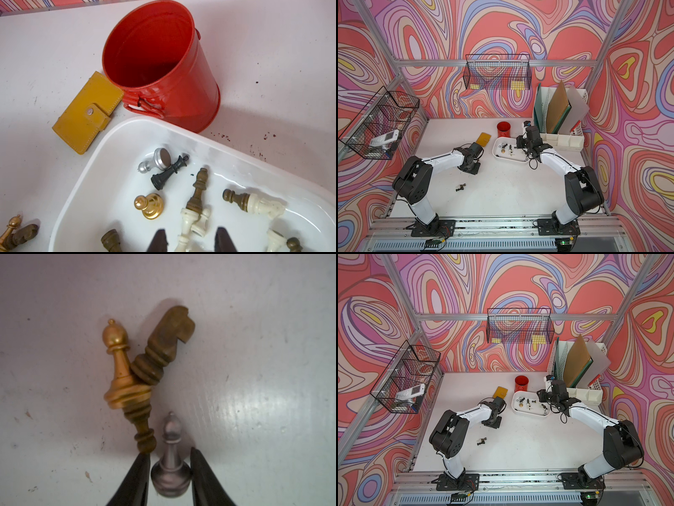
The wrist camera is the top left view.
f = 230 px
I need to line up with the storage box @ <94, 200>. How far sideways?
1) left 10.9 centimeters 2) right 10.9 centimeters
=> 1) left 10.9 centimeters
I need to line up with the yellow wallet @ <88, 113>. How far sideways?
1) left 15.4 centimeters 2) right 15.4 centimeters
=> 1) left 15.4 centimeters
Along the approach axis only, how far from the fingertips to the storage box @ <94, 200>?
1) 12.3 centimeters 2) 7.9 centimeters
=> 1) 12.3 centimeters
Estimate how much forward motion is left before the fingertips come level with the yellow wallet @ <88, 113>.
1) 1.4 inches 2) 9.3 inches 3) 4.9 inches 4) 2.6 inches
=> 2) 9.3 inches
